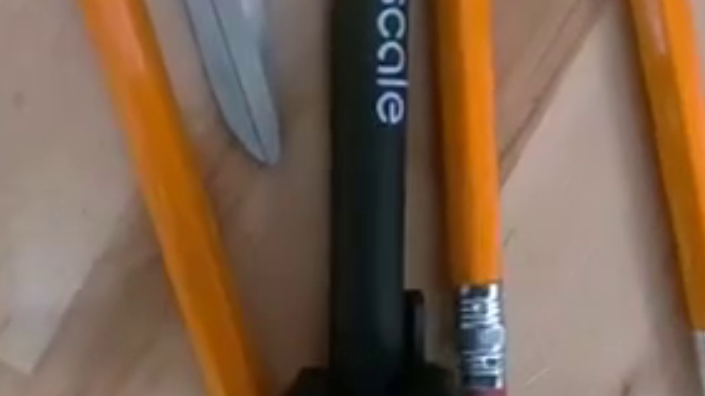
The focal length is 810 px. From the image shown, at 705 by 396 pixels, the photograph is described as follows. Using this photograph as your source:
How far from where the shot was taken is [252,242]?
0.339 feet

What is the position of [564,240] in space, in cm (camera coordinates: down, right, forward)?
(0.6, 2.8, 11.1)

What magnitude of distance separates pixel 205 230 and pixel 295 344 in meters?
0.020

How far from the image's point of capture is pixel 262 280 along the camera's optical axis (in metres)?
0.104

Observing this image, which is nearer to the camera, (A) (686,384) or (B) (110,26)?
(B) (110,26)

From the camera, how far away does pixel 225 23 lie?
0.332 feet

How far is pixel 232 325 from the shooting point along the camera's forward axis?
0.326 ft

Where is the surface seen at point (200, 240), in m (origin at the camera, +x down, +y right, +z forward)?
(0.005, -0.019, 0.098)

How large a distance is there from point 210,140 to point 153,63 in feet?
0.038

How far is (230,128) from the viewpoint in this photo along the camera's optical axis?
10.2 centimetres

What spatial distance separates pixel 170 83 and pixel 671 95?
0.211 feet

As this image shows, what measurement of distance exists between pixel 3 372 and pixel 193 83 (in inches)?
1.71

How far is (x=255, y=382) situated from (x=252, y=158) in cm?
2.9

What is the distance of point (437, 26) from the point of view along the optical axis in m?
0.106

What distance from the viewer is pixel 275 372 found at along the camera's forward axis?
4.12 inches

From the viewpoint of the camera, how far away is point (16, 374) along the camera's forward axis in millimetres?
98

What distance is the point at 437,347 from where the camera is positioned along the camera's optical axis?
0.109m

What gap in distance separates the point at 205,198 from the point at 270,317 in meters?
0.018

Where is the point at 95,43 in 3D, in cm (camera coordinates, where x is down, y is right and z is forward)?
(-1.8, -3.1, 9.7)
